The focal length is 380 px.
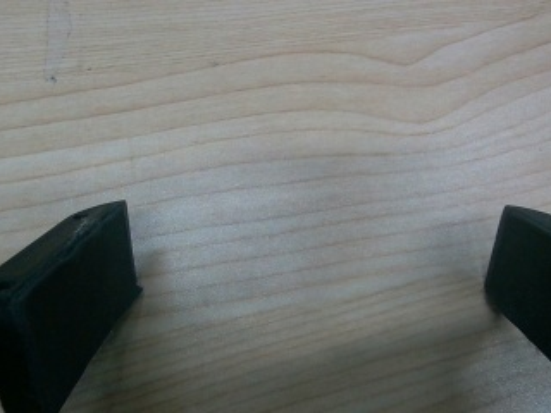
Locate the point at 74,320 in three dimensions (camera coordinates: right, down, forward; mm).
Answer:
(-35, 20, 64)

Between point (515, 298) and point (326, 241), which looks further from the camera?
point (326, 241)

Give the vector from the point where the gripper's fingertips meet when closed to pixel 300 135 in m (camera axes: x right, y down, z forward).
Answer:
(-0.002, -0.030, 0.003)

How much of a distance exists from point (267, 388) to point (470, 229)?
0.069 m

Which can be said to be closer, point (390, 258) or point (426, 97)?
point (390, 258)

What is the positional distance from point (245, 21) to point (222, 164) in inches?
2.44

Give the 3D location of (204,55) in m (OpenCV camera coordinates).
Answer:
(-0.025, -0.053, 0.131)

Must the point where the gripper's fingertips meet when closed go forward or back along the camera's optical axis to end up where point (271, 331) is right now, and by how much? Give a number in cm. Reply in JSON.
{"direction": "back", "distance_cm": 2.1}

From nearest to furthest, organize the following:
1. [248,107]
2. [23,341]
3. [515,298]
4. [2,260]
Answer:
[23,341] < [515,298] < [2,260] < [248,107]

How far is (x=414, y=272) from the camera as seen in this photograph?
0.323 ft

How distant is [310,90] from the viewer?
12.4cm

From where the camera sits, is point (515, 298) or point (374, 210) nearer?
point (515, 298)

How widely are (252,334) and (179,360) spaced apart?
0.018 meters

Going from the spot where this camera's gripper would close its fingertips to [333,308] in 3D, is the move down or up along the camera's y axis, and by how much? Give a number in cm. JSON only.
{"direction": "down", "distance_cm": 1.8}

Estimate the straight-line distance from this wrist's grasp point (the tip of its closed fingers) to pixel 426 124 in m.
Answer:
0.051

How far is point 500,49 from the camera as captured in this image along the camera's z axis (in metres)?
0.133

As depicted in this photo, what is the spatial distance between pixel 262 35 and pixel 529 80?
0.308 ft

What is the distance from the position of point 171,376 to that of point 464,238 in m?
0.084

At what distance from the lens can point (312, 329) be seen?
9.3 centimetres

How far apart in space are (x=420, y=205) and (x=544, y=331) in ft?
0.147

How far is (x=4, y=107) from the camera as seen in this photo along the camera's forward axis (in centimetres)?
12.1

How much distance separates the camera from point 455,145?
0.379 feet

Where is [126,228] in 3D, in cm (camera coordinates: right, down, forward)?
(-3.2, 0.5, 8.1)

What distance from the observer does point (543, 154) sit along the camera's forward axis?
0.114 meters

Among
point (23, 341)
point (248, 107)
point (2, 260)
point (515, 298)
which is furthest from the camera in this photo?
point (248, 107)

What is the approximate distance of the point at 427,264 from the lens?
10.0 centimetres

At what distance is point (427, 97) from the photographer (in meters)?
0.123
